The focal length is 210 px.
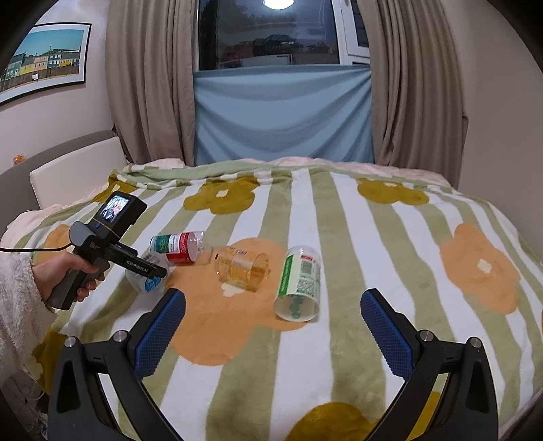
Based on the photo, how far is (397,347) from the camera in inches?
2.57

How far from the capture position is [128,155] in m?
1.010

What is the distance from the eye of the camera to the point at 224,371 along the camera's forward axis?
21.6 cm

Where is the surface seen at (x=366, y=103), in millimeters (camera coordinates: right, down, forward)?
(535, -730, 932)

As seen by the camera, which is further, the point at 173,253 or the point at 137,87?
the point at 137,87

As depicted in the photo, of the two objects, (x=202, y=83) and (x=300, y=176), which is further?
(x=202, y=83)

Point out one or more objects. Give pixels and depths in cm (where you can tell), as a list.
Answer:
- clear cup [138,282]
- green-striped cup [300,285]: 25.7 cm
- headboard cushion [74,176]
- orange cup [242,267]: 32.2 cm

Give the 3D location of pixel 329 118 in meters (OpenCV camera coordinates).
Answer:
(0.327, -0.641, 1.024)

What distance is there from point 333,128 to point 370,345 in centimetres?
113.1

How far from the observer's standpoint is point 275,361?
0.739 ft

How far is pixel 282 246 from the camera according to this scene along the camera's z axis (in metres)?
0.439

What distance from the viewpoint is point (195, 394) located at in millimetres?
184

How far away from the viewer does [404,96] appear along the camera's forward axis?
0.709m

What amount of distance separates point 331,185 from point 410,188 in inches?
10.74

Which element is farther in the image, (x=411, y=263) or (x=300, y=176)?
(x=300, y=176)

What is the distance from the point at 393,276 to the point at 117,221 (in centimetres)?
44.9

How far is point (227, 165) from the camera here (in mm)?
798

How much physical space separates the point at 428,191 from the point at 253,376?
747 mm
